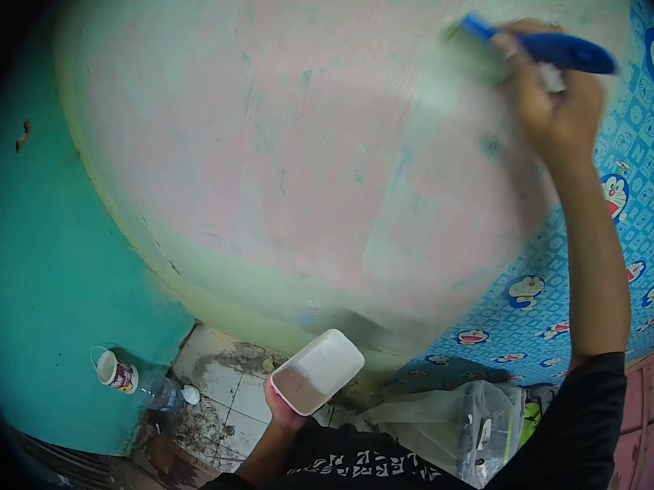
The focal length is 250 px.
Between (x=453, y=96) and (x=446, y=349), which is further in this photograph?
(x=446, y=349)

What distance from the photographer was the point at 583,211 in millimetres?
117

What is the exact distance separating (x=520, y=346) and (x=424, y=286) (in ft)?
1.44

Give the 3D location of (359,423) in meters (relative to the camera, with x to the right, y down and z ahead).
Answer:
(0.164, 1.030, 1.179)

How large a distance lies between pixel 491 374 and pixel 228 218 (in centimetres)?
106.7

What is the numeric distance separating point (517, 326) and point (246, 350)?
150.0 cm

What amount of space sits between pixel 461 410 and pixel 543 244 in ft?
1.60

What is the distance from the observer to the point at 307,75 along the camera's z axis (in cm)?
24.8

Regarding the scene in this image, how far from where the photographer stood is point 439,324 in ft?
1.91

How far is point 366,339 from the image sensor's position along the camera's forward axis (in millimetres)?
797

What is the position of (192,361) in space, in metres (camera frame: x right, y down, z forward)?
(-0.937, 0.769, 1.396)

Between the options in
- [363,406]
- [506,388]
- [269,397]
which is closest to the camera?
[269,397]

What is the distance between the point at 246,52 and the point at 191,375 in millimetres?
1750

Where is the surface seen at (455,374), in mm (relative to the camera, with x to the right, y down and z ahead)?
(534, 550, 858)

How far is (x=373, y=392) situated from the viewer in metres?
1.27

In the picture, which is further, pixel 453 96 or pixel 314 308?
pixel 314 308

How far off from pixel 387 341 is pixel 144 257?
1.16 meters

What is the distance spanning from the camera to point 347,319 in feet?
2.35

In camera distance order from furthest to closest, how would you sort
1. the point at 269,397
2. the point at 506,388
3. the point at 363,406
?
the point at 363,406 > the point at 506,388 > the point at 269,397

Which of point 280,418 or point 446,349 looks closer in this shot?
point 280,418

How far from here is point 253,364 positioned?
56.38 inches

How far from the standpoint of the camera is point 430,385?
1.12m

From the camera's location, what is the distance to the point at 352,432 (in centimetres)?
119.7
